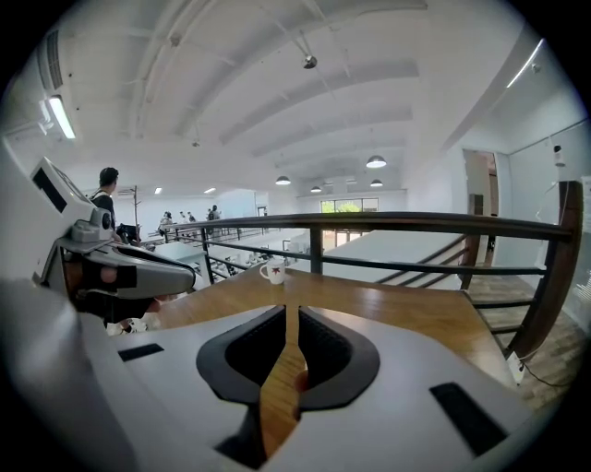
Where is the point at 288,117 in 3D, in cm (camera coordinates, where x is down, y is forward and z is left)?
(-284.8, 273.7, 8.9)

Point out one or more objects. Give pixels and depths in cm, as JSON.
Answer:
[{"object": "tan strip", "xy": [291, 350], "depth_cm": 25.9}]

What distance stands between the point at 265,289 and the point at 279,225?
15.61 inches

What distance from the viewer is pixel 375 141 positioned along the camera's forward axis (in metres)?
3.202

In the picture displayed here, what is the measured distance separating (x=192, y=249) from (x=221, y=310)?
117.8 centimetres

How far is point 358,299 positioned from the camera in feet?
1.404

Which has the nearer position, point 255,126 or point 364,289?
point 364,289

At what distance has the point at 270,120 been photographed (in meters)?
2.788

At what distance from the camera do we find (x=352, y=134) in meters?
3.141

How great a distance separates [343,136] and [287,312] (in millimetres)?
4424

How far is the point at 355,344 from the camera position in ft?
0.170

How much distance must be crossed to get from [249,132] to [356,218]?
3.971m

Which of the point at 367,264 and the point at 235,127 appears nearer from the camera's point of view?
the point at 367,264

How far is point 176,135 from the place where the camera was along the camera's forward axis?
7.884ft

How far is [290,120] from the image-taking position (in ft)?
9.272

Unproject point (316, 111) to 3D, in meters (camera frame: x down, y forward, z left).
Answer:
(-2.882, 2.538, -0.549)

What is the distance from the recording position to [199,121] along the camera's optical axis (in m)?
2.306

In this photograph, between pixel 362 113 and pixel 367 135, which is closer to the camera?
pixel 362 113
